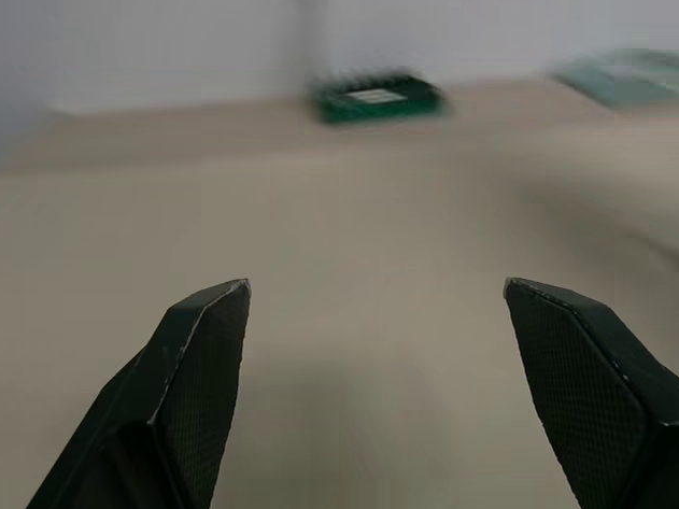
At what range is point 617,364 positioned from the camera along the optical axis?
0.063 m

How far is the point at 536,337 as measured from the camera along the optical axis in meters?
0.087

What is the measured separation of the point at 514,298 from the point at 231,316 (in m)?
0.064

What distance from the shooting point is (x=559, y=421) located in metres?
0.078

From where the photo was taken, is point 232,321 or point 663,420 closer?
point 663,420

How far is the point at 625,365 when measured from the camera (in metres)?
0.063

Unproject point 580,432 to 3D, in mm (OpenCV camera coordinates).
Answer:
(41, 30, 71)

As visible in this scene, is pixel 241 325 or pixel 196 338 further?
pixel 241 325

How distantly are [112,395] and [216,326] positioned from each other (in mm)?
22

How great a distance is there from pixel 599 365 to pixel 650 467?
1.5 centimetres

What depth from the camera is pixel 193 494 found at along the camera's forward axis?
6.5 cm

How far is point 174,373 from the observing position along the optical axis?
62mm

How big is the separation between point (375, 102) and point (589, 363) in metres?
0.497

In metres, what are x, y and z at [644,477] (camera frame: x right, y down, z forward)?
(0.043, 0.031, 0.058)

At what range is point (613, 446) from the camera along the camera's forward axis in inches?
2.48

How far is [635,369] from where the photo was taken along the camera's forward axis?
0.062 meters

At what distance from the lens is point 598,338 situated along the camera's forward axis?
0.068 m

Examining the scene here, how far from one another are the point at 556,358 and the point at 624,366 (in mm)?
16

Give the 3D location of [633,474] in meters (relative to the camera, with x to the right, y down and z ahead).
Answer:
(0.042, 0.031, 0.060)
